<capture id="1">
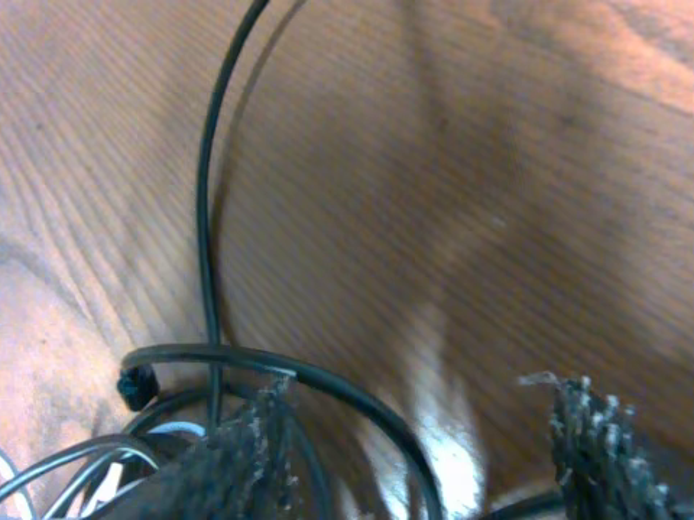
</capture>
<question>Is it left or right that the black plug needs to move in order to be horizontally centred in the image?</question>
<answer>Right</answer>
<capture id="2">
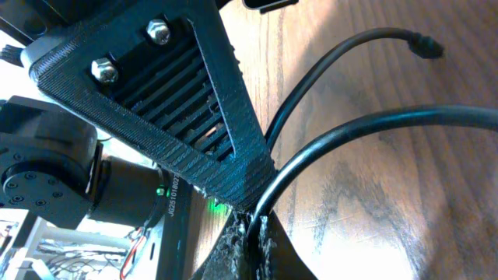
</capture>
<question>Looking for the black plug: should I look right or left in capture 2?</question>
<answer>Right</answer>
